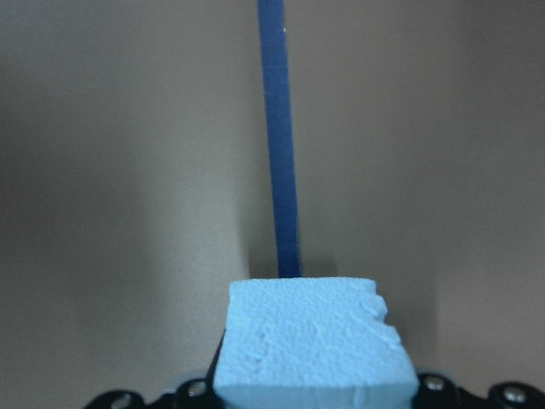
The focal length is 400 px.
**Let me know the depth of the spot at (221, 137). Tell me briefly.**
Somewhere near 161mm.

**What's the z-distance of the spot at (292, 360) from the camera? Tell me briefly.**
Looks like 113mm.

**Let me know the depth of the spot at (497, 204). Tell me briefly.**
Looks like 160mm.

